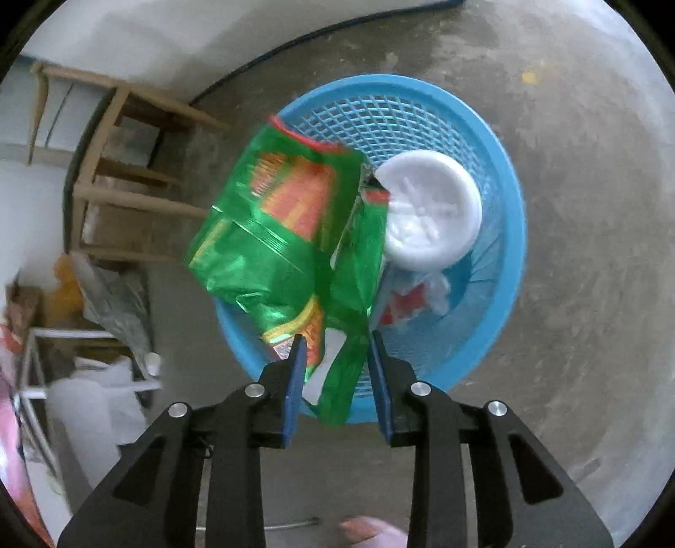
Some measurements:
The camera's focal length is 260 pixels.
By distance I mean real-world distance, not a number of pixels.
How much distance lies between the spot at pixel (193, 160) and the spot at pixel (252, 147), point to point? 797 mm
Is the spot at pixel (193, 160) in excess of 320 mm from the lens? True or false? True
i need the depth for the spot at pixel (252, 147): 206 mm
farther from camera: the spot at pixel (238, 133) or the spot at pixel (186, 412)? The spot at pixel (238, 133)
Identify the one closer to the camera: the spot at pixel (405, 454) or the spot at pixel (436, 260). The spot at pixel (436, 260)
